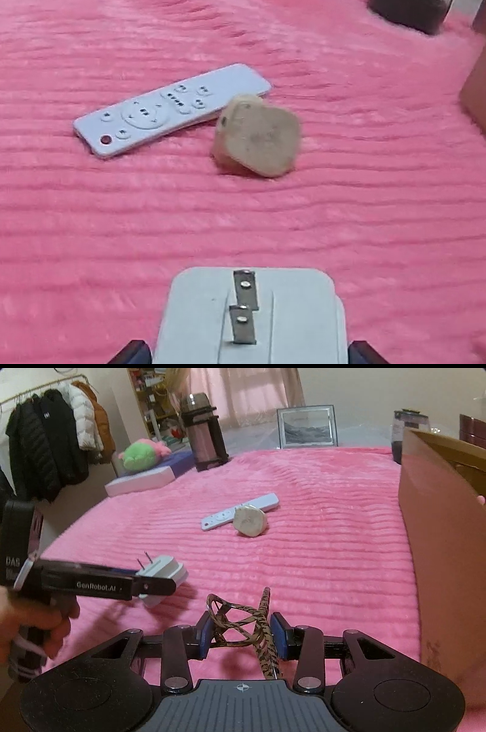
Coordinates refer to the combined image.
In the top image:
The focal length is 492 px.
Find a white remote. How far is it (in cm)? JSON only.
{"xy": [174, 117], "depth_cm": 30.9}
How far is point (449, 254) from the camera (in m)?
0.283
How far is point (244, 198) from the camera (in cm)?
28.0
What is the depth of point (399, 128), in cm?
38.3
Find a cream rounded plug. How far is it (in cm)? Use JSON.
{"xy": [260, 135], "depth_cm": 29.1}
